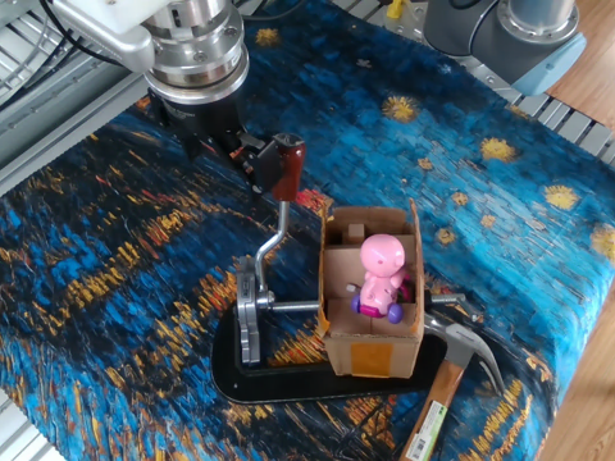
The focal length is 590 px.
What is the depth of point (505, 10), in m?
0.847
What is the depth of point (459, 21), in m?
0.923
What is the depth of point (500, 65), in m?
0.904
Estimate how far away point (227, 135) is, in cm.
54.7
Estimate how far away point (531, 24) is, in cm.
81.5
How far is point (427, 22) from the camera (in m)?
0.992
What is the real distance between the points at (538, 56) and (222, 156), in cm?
52.0
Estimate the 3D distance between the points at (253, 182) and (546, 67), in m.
0.502
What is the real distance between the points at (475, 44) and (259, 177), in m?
0.516
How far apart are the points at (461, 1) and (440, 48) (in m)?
0.101
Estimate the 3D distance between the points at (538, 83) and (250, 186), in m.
0.505
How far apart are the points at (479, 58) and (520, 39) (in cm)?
10.5
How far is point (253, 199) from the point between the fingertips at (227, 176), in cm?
5.1
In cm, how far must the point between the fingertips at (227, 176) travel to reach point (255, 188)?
6.0
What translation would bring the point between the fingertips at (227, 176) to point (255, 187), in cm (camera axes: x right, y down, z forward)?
3.7, 1.6, -4.6
